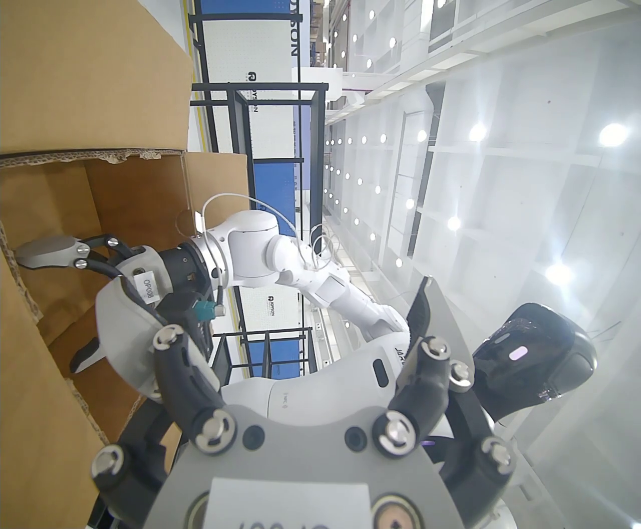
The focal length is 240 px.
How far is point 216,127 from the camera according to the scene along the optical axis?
2.767 meters

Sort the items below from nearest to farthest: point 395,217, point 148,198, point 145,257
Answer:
1. point 145,257
2. point 148,198
3. point 395,217

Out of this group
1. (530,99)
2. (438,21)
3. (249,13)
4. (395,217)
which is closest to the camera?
(249,13)

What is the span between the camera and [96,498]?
152mm

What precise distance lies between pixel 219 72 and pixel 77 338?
3138 millimetres

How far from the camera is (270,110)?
8.815 feet

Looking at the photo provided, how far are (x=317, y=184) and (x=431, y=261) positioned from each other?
4.583m

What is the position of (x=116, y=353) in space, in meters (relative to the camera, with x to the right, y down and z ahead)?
(-0.066, 0.029, 0.080)

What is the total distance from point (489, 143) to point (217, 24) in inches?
160.33

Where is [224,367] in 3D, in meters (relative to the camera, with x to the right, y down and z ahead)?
(-0.602, 0.725, 1.743)

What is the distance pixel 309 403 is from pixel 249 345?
10.523 feet

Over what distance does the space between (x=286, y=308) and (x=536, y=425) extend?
402.9 centimetres

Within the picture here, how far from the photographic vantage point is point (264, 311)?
3.843 m

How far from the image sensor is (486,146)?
367.9 cm

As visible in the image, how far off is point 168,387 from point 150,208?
37.3 centimetres

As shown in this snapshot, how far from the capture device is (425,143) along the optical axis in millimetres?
4638

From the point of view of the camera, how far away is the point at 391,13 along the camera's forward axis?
4291mm

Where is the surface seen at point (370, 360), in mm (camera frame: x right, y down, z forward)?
(147, 210, 548)

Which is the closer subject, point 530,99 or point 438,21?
point 530,99

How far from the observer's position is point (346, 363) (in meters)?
0.581

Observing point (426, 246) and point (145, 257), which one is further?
point (426, 246)

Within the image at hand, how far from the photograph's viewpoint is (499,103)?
342.2 cm

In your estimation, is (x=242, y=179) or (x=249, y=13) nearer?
(x=242, y=179)
